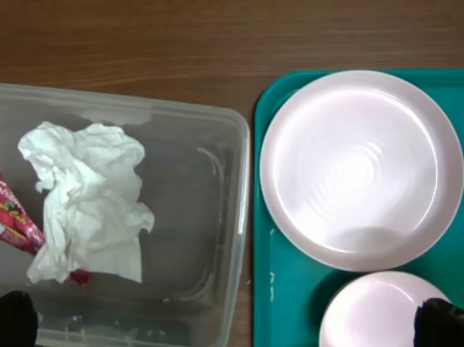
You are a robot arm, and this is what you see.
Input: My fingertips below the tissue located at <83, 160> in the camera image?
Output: yes
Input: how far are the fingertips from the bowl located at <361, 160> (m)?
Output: around 0.321 m
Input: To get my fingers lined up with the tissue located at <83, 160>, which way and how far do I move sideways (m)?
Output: left: 0.126 m
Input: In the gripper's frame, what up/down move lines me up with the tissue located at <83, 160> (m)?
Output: down: 0.071 m
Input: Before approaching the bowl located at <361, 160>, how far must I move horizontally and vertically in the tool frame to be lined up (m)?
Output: right: 0.130 m; down: 0.086 m
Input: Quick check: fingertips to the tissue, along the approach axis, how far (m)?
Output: around 0.246 m
